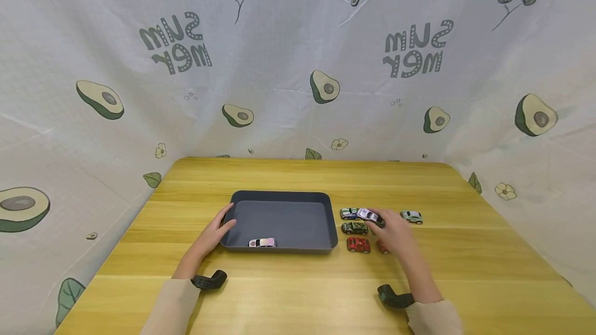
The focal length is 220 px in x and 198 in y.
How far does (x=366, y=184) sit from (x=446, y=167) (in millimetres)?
333

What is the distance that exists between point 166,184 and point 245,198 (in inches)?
10.20

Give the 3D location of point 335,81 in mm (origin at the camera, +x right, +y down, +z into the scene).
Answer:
(127, -259, 593)

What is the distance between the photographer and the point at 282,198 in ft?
2.048

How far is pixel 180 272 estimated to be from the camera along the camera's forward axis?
16.64 inches

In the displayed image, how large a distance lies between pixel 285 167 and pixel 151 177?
0.405 metres

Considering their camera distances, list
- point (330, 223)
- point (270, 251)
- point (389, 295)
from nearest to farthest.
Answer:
point (389, 295), point (270, 251), point (330, 223)

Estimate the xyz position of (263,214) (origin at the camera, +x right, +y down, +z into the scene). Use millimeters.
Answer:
(-67, 140, 582)

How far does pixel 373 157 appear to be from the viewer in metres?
0.786

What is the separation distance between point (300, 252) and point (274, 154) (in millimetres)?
394

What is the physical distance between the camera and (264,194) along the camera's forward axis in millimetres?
628

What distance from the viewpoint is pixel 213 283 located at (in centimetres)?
42.1

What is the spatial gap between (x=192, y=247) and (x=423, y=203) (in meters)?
0.617

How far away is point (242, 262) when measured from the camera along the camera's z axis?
0.478 metres

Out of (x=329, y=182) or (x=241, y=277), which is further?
(x=329, y=182)

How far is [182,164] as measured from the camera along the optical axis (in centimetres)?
73.8

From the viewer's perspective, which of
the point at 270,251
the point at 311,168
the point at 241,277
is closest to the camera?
the point at 241,277

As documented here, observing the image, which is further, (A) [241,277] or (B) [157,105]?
(B) [157,105]

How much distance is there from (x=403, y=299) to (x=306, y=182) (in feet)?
1.262

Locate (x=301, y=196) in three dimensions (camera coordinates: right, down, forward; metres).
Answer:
(0.037, 0.094, 0.632)

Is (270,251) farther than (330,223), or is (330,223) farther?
(330,223)

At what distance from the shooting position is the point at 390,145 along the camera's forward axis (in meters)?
0.747

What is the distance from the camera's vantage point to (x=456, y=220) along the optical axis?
576 millimetres
